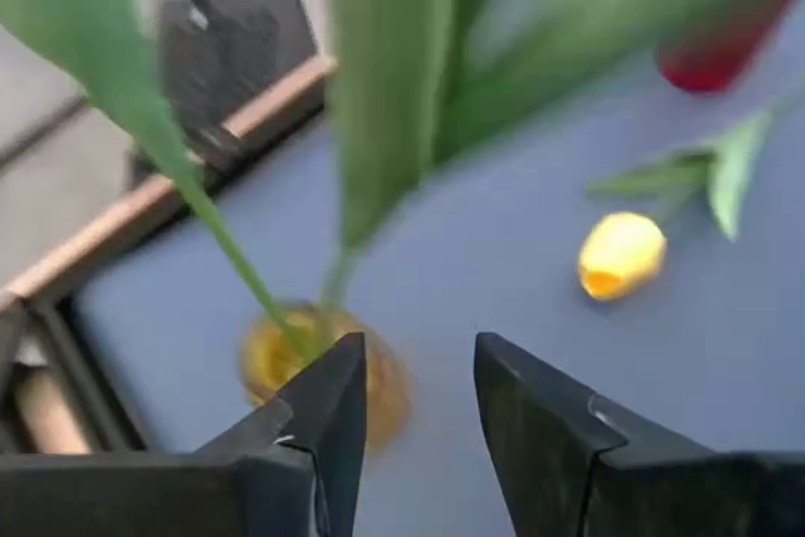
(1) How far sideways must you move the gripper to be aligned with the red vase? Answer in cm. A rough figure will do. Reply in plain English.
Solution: Relative to the jaws, the side-to-side position of the red vase is 18 cm right.
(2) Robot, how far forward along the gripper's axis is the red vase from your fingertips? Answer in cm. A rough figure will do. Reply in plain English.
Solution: Only counting the approach direction, the red vase is forward of the fingertip plane by 21 cm.
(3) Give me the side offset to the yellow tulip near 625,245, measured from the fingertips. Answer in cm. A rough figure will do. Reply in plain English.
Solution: To line the gripper up with the yellow tulip near 625,245, it needs to move 12 cm right.
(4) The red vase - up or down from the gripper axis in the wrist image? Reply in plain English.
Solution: For the fingers to point right at the red vase, the wrist-cam view says move up.
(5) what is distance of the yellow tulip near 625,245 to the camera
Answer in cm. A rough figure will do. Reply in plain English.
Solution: The yellow tulip near 625,245 sits 25 cm from the camera.
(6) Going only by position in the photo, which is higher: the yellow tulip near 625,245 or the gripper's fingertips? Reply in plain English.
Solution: The yellow tulip near 625,245 is higher in the photo.
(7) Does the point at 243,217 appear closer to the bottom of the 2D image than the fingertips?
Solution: No.
